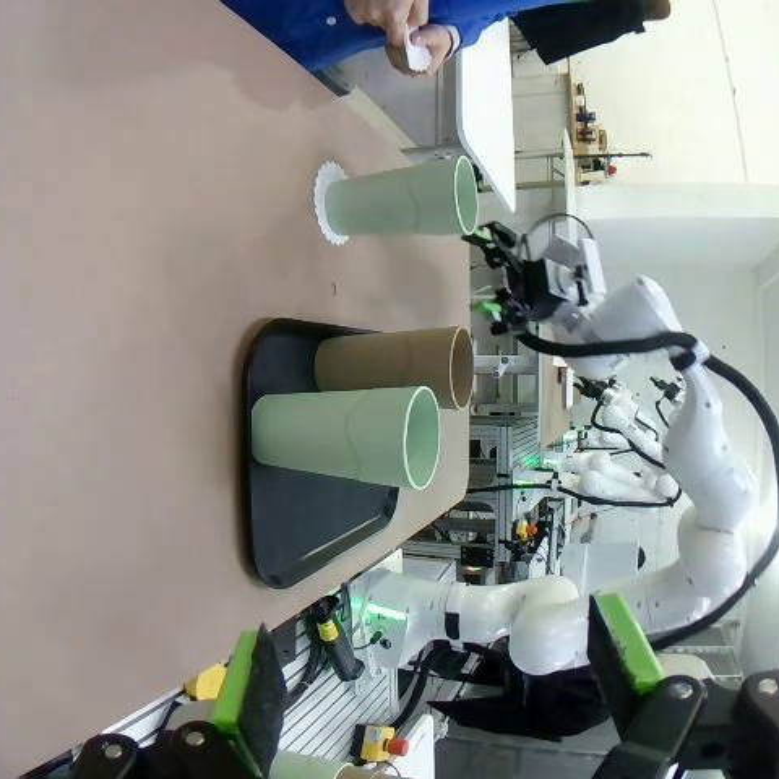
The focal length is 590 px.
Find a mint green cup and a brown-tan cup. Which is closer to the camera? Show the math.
Mint green cup: at (377, 437), depth: about 43.5 cm
Brown-tan cup: at (421, 357), depth: about 56.3 cm
Comparison: 43.5 < 56.3
Answer: mint green cup
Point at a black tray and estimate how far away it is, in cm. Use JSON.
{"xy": [305, 518], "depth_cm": 60.6}
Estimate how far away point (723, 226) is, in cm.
382.3
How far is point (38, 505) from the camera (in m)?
0.296
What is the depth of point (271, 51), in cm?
46.2
